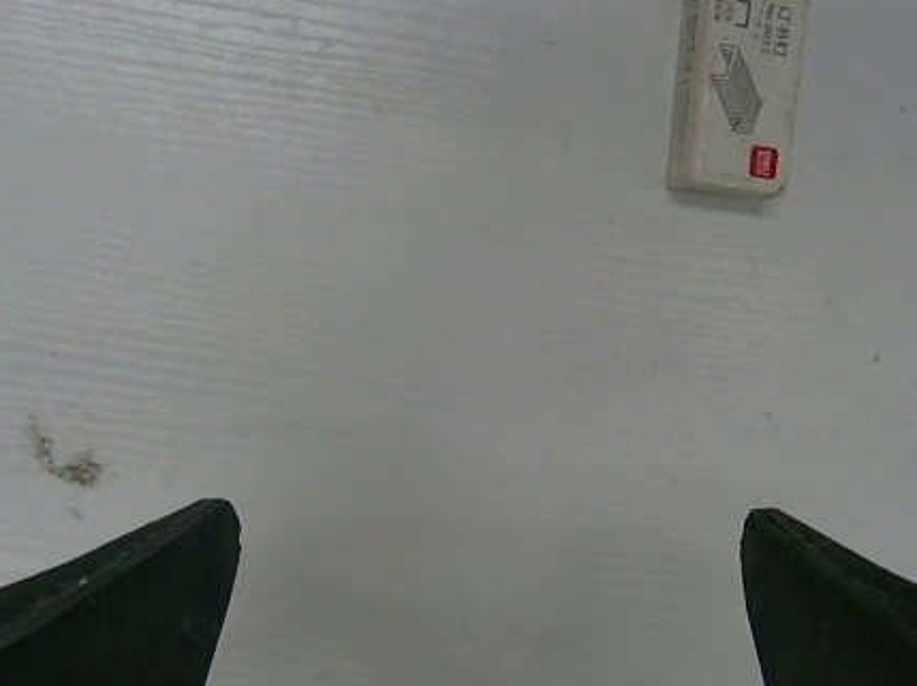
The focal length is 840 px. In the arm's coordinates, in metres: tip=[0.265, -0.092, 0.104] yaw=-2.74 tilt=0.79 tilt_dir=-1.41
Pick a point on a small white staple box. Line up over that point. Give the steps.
Small white staple box: at (740, 26)
Spot straight below the gripper: (421, 447)
Gap right in the image ≈ 0.082 m
Gap up in the image ≈ 0.113 m
Image right, in the arm's axes = (cos(yaw), sin(yaw)) = (cos(-2.74), sin(-2.74)) = (-0.920, -0.391)
Image up, in the arm's axes = (-sin(yaw), cos(yaw)) = (0.391, -0.920)
Move = gap right × image right + gap up × image up = 0.082 × (-0.920, -0.391) + 0.113 × (0.391, -0.920) = (-0.031, -0.136) m
Goal = tip + move = (0.265, -0.092) + (-0.031, -0.136) = (0.234, -0.228) m
Distance to move = √((-0.031)² + (-0.136)²) = 0.139 m
Already lined up (within 0.02 m)? 0.139 ≥ 0.02, so no
